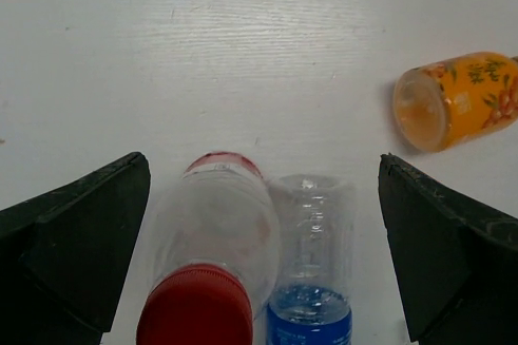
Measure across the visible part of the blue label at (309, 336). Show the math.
Real span ≈ 5.9 cm
Edges: (267, 336), (350, 336)
Span in the image = 350 - 267 = 83 px
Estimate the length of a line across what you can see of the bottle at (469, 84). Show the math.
Real span ≈ 5.7 cm
Edges: (460, 57), (486, 133)
Span in the image = √((486 - 460)² + (133 - 57)²) = 80 px
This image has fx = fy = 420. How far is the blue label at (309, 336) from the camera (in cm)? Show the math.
Distance from the camera = focal length · real span / span in the image = 420 · 5.9 / 83 = 29.9 cm
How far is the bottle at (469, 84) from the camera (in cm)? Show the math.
Distance from the camera = focal length · real span / span in the image = 420 · 5.7 / 80 = 29.9 cm
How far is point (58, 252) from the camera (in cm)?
9.0
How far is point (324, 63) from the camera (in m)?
0.340
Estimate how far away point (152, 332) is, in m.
0.105
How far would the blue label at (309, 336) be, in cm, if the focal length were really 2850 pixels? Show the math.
Distance from the camera = focal length · real span / span in the image = 2850 · 5.9 / 83 = 202.6 cm
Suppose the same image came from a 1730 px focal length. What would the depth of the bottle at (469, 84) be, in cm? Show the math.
Distance from the camera = focal length · real span / span in the image = 1730 · 5.7 / 80 = 123.3 cm
